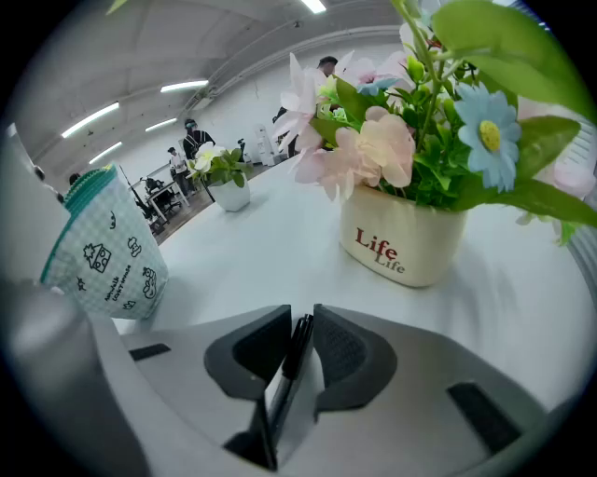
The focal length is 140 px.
The surface at column 188, row 207 — depth? No need to be exact.
=> About 302 centimeters
Find a flower pot and give the pixel.
=> column 406, row 245
